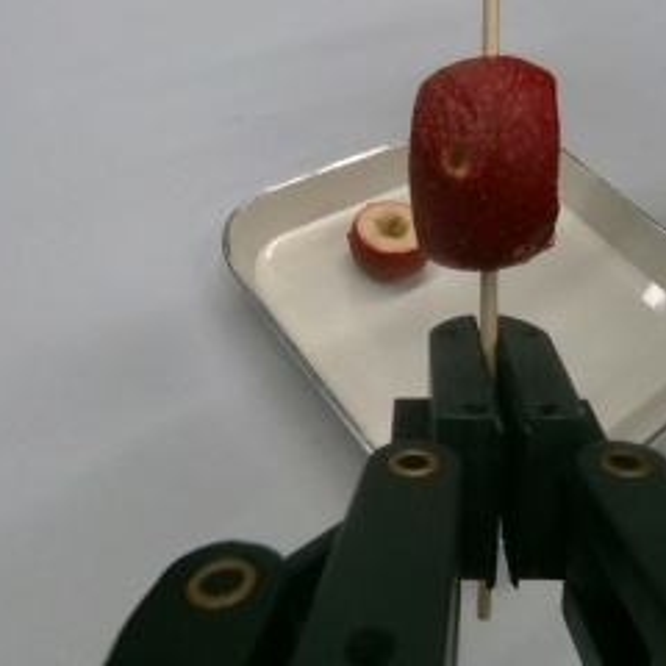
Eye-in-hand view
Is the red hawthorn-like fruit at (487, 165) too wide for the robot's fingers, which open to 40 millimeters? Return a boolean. false
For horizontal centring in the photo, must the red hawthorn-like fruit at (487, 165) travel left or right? left
